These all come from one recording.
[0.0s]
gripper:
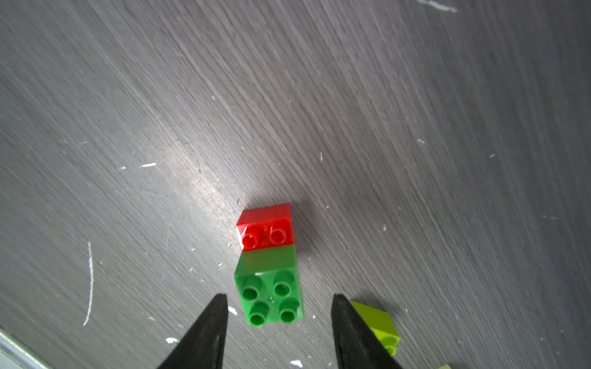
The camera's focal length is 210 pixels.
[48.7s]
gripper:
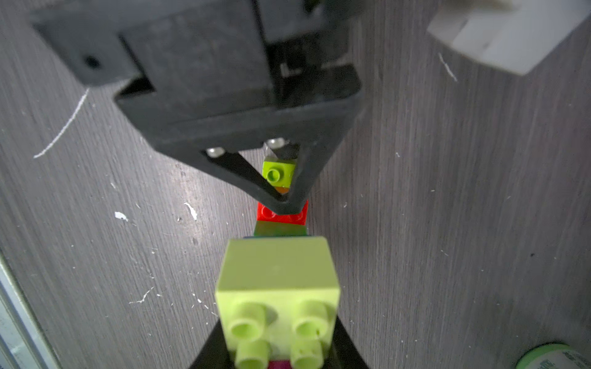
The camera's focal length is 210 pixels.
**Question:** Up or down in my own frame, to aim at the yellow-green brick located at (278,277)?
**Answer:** up

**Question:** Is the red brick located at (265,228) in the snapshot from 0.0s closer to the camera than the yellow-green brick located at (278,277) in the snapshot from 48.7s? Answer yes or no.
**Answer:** no

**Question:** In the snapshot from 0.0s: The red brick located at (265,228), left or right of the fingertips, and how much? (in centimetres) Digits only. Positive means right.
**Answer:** -1.2

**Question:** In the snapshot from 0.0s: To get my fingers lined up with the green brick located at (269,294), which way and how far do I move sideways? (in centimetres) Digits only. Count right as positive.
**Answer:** -0.9

